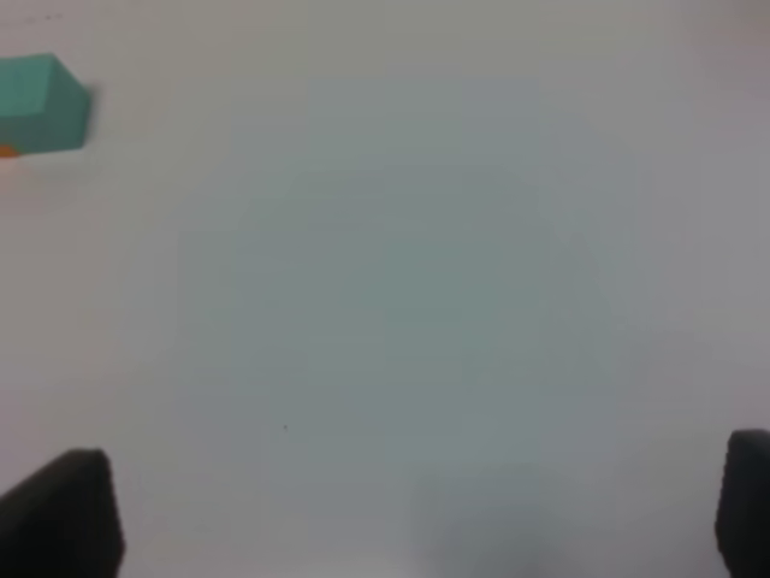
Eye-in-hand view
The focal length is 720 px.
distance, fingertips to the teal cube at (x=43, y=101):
15.5 inches
